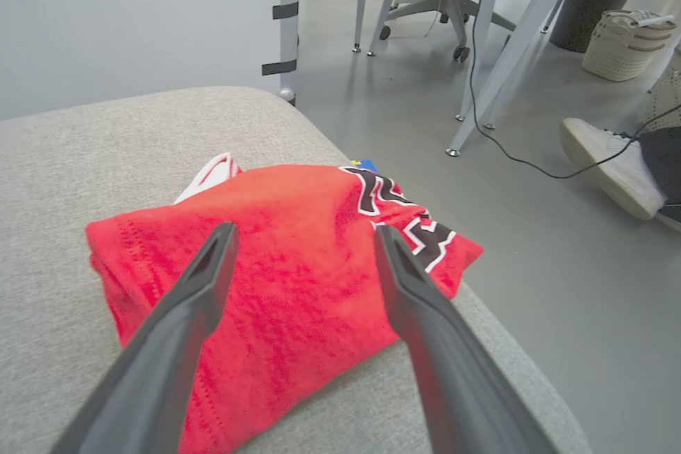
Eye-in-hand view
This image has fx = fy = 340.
Grasp planning: width of the woven basket?
1: 13.5 cm 2: 6.8 cm 3: 3.4 cm 4: 27.0 cm
4
Which lies at a shorter distance from the camera: the woven basket or the garment?
1: the woven basket 2: the garment
2
From the woven basket, how far is the garment?
1: 321.3 cm 2: 213.7 cm
2
